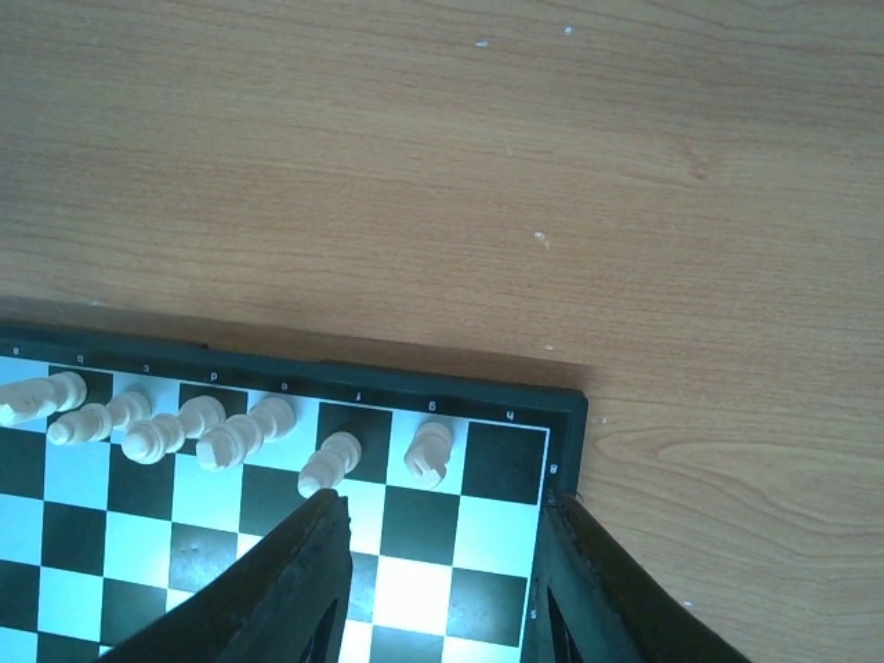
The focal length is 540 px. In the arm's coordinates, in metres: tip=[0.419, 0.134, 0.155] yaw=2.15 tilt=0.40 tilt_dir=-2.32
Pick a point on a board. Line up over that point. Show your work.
Board: at (112, 539)
Spot straight below the gripper: (482, 396)
Offset right in the picture ≈ -0.167 m
Offset up in the picture ≈ -0.070 m
Picture right, in the arm's axes = (cos(yaw), sin(yaw)) = (cos(2.15), sin(2.15)) = (-0.547, 0.837)
Picture up, in the arm's axes = (-sin(yaw), cos(yaw)) = (-0.837, -0.547)
Move = offset right × picture right + offset up × picture up = -0.167 × (-0.547, 0.837) + (-0.070) × (-0.837, -0.547) = (0.150, -0.101) m
Target = tip + move = (0.419, 0.134) + (0.150, -0.101) = (0.569, 0.033) m
Length of the move = √(0.150² + (-0.101)²) = 0.181 m
Lined up to begin with (within 0.02 m)? 0.181 ≥ 0.02, so no
